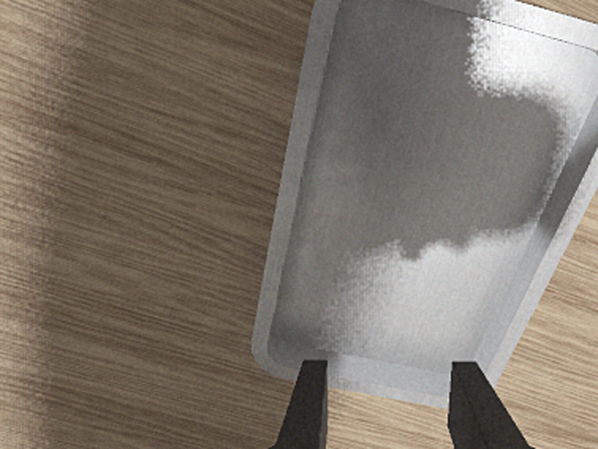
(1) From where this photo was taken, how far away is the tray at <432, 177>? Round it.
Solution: 17 centimetres
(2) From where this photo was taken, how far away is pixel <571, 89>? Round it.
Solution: 15 centimetres
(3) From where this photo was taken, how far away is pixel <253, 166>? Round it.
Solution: 18 centimetres
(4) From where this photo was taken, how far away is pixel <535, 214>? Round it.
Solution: 17 centimetres
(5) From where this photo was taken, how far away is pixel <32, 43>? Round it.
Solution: 17 centimetres
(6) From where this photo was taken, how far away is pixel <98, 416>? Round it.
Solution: 25 centimetres
